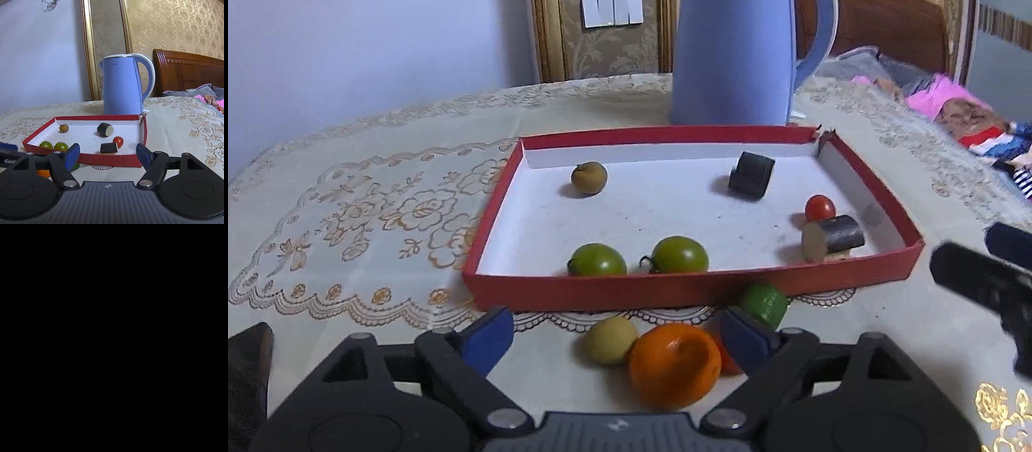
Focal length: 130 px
<question>Compute the depth difference, pixel x=4, y=60 minus the blue kettle at pixel x=121, y=89. [cm] Answer in a sentence.</question>
<answer>It's 49.6 cm farther away.</answer>
<question>Find the depth of pixel x=183, y=21. [cm] Tell me briefly.</question>
<answer>105.6 cm.</answer>
<question>Let me check the distance from pixel x=161, y=60 to pixel x=88, y=152. [cm] Tell me briefly.</question>
<answer>Estimated: 110.6 cm.</answer>
<question>Give me the range from the camera to pixel x=161, y=60. [cm] Tell me briefly.</question>
<answer>Depth: 108.0 cm.</answer>
<question>Which is nearer to the camera, would you say: pixel x=83, y=52 or pixel x=88, y=152? Answer in a sentence.</question>
<answer>Pixel x=88, y=152 is the nearer one.</answer>
<question>dist pixel x=183, y=21 to the blue kettle at pixel x=121, y=89 in cm? Answer in a sentence.</question>
<answer>I'd say 143.4 cm.</answer>
